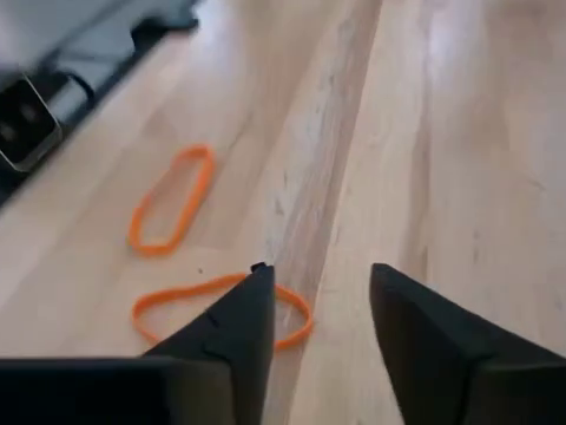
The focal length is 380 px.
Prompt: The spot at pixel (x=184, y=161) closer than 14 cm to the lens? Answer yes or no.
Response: no

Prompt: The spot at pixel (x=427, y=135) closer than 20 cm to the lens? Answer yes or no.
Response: no

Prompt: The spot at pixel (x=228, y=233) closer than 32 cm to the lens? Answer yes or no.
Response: yes

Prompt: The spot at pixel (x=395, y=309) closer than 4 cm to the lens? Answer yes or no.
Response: no

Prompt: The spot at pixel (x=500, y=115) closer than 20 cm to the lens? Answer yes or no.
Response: no

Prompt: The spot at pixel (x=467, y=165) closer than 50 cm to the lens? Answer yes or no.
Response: yes

